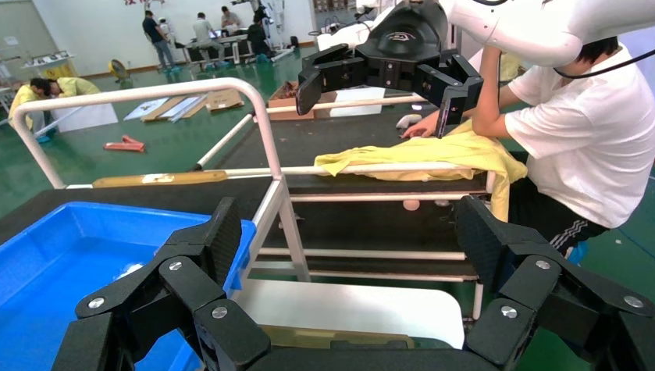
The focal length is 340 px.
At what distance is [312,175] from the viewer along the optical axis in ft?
4.17

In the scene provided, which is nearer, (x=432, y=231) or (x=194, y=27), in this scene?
(x=432, y=231)

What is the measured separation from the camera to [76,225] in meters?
0.59

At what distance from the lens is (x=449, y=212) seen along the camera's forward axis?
1653mm

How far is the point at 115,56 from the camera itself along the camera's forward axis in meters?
6.34

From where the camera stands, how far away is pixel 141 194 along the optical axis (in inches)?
31.68

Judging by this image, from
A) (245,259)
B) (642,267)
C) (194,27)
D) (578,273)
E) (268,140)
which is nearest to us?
(578,273)

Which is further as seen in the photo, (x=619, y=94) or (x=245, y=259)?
(x=619, y=94)

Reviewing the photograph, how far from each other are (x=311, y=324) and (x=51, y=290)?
453 mm

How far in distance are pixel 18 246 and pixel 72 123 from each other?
206.29 inches

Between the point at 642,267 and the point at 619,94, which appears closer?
the point at 619,94

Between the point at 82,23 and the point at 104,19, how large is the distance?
1.340ft

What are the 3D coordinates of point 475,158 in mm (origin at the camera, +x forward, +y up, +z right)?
(1073, 87, 469)

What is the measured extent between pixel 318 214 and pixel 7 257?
1.28 m

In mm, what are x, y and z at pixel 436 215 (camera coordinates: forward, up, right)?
(1636, -143, 523)

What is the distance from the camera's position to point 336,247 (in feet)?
4.89

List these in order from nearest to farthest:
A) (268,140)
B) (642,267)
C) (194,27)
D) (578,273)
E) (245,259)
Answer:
(578,273)
(245,259)
(268,140)
(642,267)
(194,27)

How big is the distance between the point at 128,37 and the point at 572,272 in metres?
7.61

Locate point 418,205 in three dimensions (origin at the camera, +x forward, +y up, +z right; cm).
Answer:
(167.0, -10.0, 44.5)

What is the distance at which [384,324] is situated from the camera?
2.284 feet

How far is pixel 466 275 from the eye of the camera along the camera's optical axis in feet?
4.52

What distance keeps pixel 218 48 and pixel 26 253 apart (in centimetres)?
651.4

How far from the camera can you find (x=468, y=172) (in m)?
1.10
